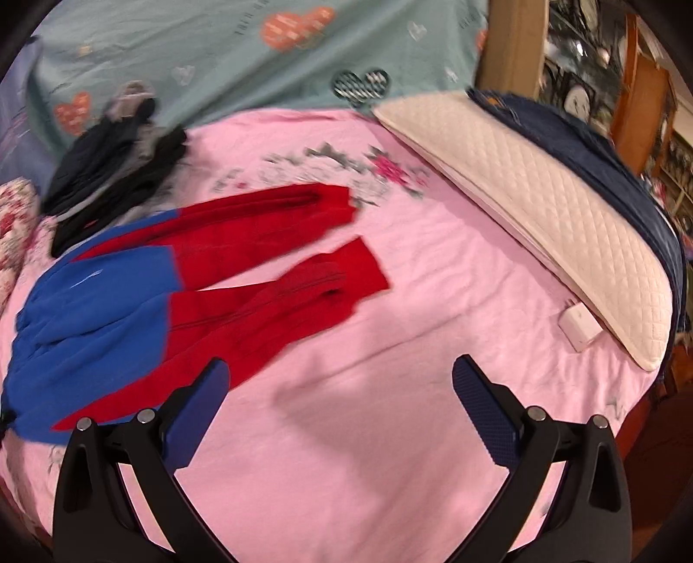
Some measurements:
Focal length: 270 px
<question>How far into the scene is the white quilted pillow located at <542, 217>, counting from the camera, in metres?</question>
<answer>0.290 m</answer>
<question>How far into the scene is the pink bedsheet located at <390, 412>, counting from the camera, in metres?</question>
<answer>0.195 m</answer>
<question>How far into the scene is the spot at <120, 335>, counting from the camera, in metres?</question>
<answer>0.209 m</answer>
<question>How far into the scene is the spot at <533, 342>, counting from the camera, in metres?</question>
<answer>0.233 m</answer>
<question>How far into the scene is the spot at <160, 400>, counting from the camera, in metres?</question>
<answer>0.172 m</answer>
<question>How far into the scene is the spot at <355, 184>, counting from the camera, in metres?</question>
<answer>0.400 m</answer>
